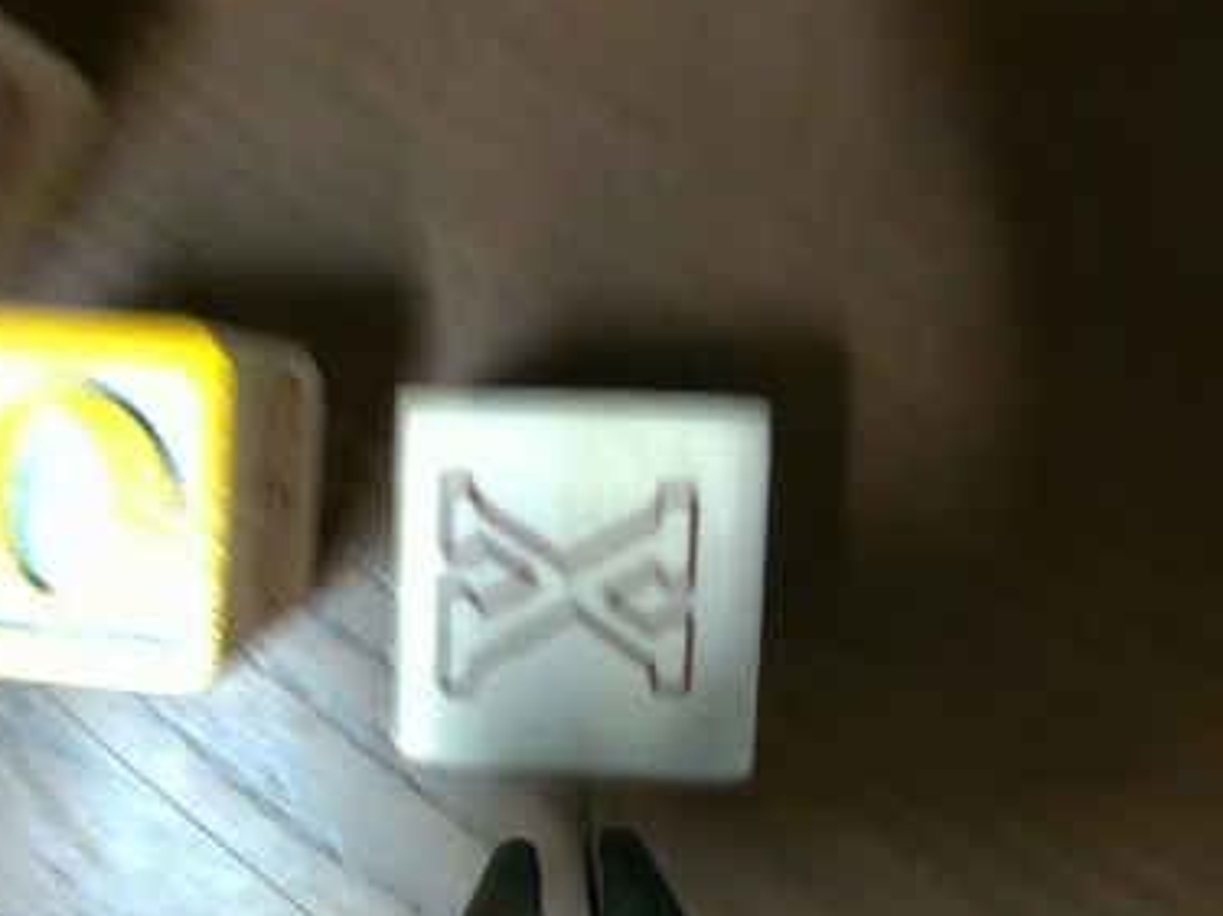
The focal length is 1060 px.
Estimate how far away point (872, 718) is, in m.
0.115
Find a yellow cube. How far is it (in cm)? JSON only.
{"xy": [89, 438], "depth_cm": 8.5}
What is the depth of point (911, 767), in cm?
11.5
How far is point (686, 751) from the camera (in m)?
0.094
